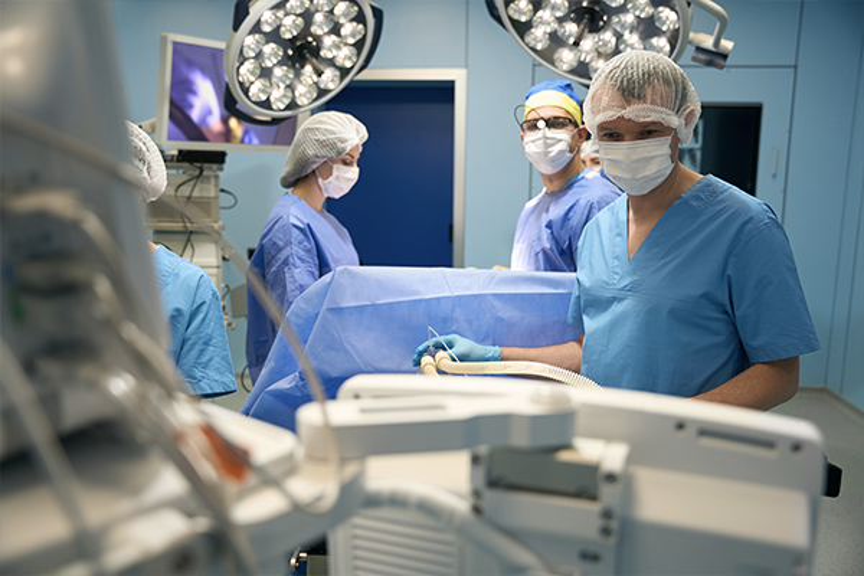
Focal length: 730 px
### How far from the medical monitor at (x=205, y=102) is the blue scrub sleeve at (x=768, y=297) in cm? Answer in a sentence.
The real-world distance between the blue scrub sleeve at (x=768, y=297) and the medical monitor at (x=205, y=102) is approximately 247 centimetres.

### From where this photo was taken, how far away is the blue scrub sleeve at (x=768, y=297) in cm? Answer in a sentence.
The blue scrub sleeve at (x=768, y=297) lies at roughly 141 centimetres from the camera.

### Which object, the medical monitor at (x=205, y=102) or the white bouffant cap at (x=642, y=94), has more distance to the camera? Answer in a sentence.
Of the medical monitor at (x=205, y=102) and the white bouffant cap at (x=642, y=94), the more distant from the viewpoint is the medical monitor.

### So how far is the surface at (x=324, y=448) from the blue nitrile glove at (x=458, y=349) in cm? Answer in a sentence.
The vector from the surface at (x=324, y=448) to the blue nitrile glove at (x=458, y=349) has a length of 82 centimetres.

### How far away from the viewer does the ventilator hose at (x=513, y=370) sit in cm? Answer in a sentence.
The range from the camera to the ventilator hose at (x=513, y=370) is 153 centimetres.

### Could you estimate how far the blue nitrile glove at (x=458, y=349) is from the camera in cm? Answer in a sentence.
The range from the camera to the blue nitrile glove at (x=458, y=349) is 160 centimetres.

